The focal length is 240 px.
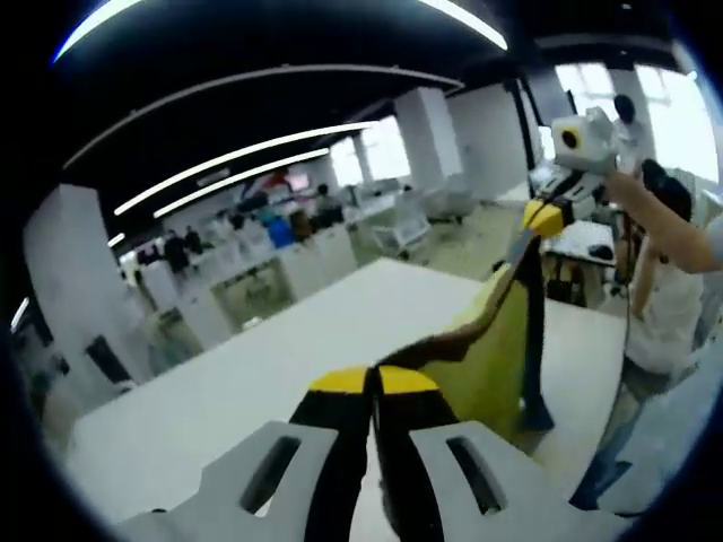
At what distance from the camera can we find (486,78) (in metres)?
3.199

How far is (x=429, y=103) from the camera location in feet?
11.229

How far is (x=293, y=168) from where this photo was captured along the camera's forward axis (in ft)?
21.347

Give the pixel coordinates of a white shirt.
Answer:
[667,282]

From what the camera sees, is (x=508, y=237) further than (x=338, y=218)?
Yes

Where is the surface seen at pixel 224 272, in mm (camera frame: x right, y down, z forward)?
(-1413, 70, 2001)

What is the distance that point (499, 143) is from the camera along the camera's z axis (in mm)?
3850

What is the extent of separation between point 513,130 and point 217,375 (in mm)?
5254

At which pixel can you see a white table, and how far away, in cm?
(260, 373), 67.5 cm

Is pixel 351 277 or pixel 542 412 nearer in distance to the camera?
pixel 542 412

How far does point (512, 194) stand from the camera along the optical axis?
1.988 metres

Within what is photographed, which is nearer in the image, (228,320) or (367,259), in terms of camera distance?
(228,320)

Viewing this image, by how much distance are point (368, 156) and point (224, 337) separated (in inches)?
232.86

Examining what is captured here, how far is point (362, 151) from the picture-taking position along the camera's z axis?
246.24 inches

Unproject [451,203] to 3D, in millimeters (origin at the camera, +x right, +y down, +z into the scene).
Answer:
(1154, -890, 3263)

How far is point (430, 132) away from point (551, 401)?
13.768 ft

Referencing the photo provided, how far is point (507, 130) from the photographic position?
140.37 inches

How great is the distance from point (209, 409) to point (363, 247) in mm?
3612

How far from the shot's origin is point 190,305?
68.66 inches
